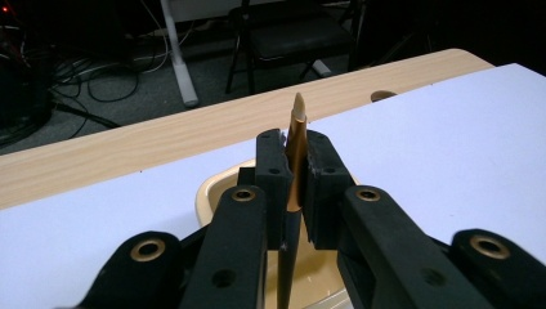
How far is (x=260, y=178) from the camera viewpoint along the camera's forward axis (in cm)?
8.1

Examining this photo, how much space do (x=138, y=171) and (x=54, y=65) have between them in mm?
1650

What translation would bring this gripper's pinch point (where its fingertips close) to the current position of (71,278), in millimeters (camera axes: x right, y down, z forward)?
(-168, 95, 105)

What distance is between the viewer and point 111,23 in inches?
52.55

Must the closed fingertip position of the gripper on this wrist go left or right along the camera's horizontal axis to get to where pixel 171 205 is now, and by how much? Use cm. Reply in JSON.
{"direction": "left", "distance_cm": 10.5}

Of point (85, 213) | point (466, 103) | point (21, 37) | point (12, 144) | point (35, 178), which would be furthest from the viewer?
point (21, 37)

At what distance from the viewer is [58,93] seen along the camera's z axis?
1.397 meters

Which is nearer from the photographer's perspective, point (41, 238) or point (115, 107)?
point (41, 238)

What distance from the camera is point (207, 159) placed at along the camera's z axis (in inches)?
11.88

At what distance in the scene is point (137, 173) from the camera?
289mm

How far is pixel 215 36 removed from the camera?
187.4cm

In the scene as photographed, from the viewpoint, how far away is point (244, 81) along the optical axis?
151.8 cm

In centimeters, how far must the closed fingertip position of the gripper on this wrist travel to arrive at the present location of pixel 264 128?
26.0

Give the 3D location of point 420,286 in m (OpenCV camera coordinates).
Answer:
(0.025, 0.022, 0.047)

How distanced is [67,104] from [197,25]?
0.987 meters

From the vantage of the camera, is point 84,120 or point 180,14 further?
point 180,14

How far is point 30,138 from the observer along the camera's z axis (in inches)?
47.10

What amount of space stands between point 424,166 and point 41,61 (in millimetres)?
1806

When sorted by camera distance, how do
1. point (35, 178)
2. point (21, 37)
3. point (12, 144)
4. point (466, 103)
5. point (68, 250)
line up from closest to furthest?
1. point (68, 250)
2. point (35, 178)
3. point (466, 103)
4. point (12, 144)
5. point (21, 37)

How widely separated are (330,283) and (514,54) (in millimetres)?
1198

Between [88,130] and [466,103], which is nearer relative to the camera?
[466,103]

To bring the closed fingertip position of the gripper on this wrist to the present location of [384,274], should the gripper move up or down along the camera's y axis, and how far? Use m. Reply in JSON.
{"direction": "down", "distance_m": 0.022}

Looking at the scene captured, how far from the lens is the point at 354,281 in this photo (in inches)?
2.83

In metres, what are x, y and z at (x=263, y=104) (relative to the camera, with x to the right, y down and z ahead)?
(-0.014, -0.071, 0.400)

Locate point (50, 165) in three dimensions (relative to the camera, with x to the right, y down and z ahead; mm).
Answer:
(-253, 12, 315)

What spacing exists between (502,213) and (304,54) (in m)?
0.830

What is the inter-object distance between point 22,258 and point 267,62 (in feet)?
2.737
